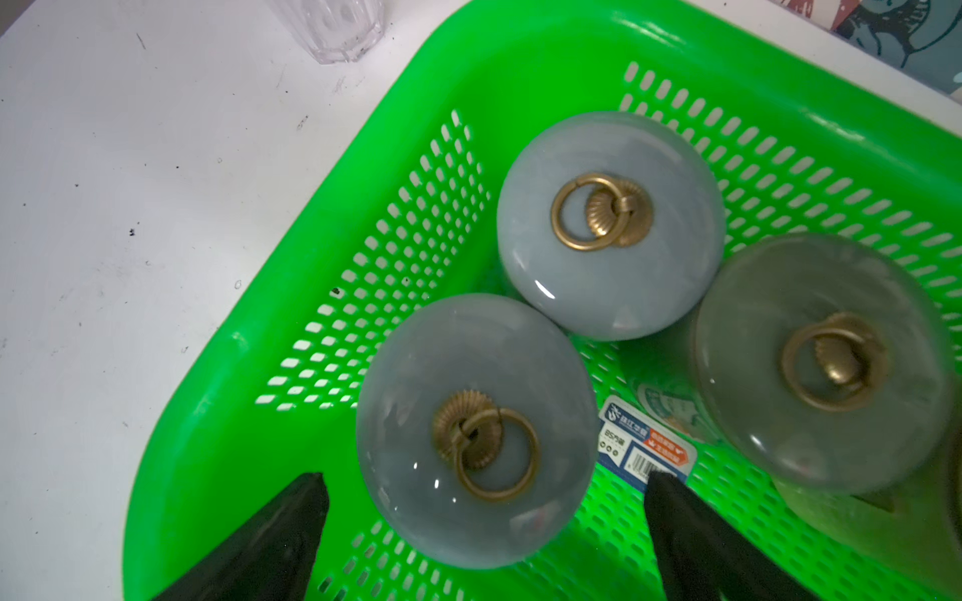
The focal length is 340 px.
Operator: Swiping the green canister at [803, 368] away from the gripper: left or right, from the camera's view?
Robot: right
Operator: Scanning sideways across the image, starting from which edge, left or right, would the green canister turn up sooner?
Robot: right
